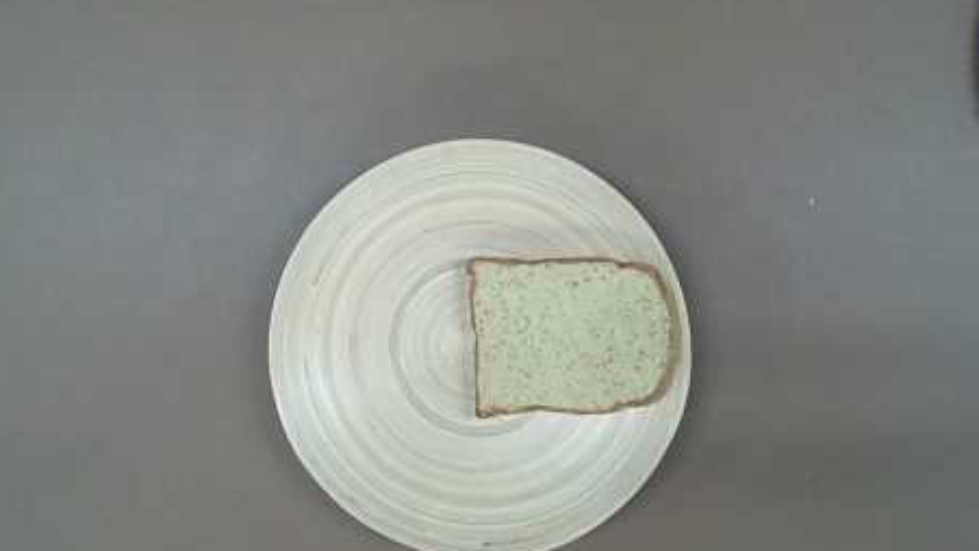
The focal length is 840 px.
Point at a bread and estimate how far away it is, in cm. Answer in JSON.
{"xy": [574, 332], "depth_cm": 59.1}
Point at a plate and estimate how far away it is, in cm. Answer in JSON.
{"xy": [372, 343], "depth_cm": 62.3}
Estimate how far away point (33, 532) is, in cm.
65.7
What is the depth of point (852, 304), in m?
0.631
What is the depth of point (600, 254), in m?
0.605
